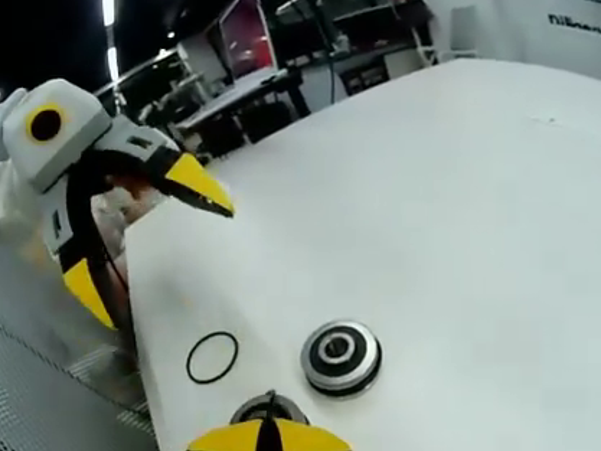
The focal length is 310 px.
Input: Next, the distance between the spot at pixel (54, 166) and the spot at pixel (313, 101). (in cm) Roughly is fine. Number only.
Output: 214
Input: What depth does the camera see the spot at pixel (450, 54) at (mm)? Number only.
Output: 1759
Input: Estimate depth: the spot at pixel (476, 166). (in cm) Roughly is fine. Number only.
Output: 28
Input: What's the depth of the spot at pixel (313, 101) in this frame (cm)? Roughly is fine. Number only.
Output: 210
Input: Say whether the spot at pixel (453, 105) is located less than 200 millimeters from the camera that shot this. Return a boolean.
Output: False
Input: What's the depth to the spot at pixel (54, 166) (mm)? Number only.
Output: 160
